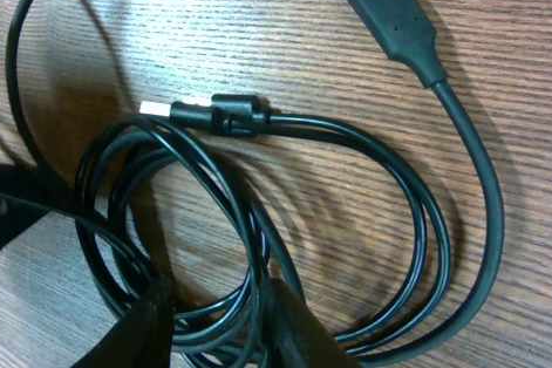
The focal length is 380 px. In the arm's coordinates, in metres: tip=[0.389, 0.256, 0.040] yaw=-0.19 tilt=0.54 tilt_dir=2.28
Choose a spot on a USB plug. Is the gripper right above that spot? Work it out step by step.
USB plug: pixel (382, 0)
Where the gripper would land: (264, 252)
Gap right in the image: about 0.032 m
Gap up in the image: about 0.078 m
Image right, in the arm's axes = (cos(yaw), sin(yaw)) = (cos(-0.19), sin(-0.19)) = (0.982, -0.189)
Image up, in the arm's axes = (-sin(yaw), cos(yaw)) = (0.189, 0.982)
Move = gap right * image right + gap up * image up = 0.032 * (0.982, -0.189) + 0.078 * (0.189, 0.982) = (0.046, 0.071) m
Goal = tip + move = (0.389, 0.256) + (0.046, 0.071) = (0.435, 0.327) m
Length of the move = sqrt(0.046^2 + 0.071^2) = 0.085 m
Lined up (within 0.02 m)? 0.085 >= 0.02, so no
